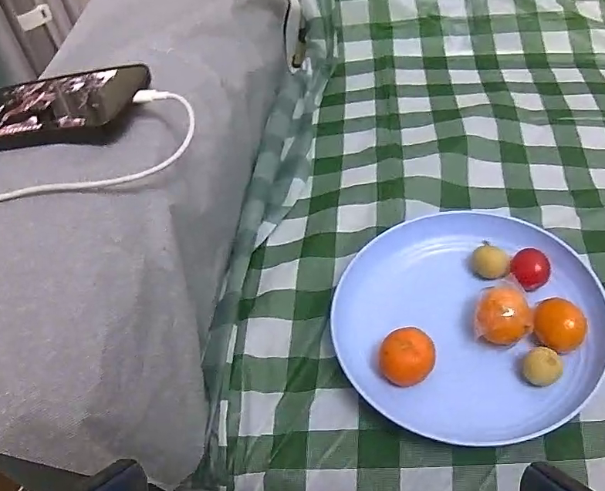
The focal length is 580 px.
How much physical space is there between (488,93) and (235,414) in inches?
16.79

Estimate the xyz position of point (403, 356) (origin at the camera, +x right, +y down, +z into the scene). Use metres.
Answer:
(0.065, 0.070, 0.357)

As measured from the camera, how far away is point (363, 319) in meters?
0.401

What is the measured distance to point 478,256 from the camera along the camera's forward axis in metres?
0.418

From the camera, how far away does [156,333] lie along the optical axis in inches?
12.90

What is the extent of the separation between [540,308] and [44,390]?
0.314m

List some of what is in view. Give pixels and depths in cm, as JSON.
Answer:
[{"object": "grey cloth", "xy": [84, 245], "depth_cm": 31.4}]

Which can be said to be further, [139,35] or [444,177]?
[444,177]

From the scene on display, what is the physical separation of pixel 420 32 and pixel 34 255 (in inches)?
20.99

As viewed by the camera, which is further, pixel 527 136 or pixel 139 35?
pixel 527 136

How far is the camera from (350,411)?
366 millimetres

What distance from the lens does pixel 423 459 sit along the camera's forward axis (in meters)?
0.337

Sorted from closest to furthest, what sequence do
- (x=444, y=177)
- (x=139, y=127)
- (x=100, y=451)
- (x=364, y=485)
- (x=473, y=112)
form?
(x=100, y=451), (x=364, y=485), (x=139, y=127), (x=444, y=177), (x=473, y=112)

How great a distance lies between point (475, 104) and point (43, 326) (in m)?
0.465

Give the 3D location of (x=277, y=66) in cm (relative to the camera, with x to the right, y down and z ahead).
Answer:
(-2.7, -18.3, 56.6)

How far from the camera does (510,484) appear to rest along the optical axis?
0.316 m

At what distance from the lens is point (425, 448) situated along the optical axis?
1.119 ft

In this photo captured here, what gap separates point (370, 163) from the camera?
527 mm
